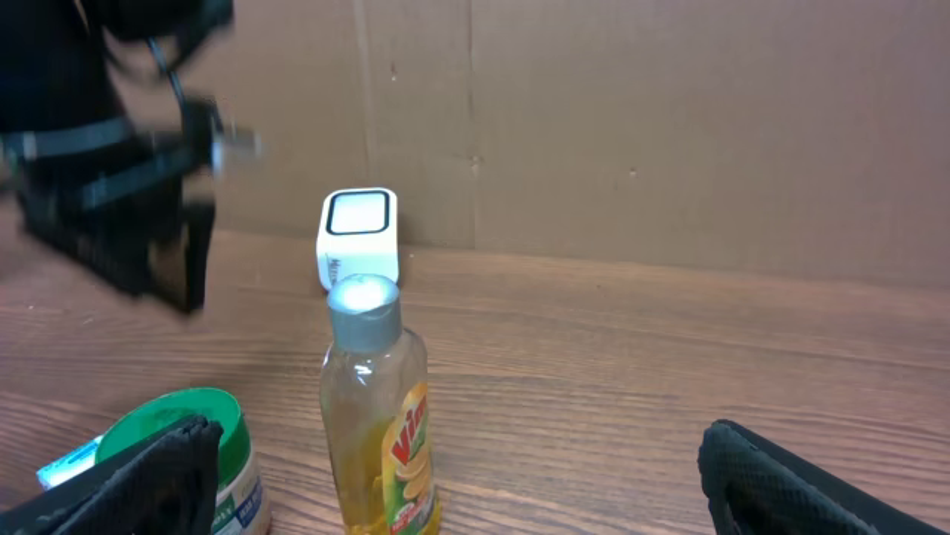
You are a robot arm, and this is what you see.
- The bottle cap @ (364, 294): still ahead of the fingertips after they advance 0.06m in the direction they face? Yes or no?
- yes
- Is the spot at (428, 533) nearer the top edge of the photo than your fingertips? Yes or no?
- No.
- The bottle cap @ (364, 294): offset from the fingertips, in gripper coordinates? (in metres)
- Move the gripper 0.046m to the left, 0.026m down and 0.110m forward.
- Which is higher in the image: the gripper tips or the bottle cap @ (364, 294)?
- The bottle cap @ (364, 294) is higher in the image.
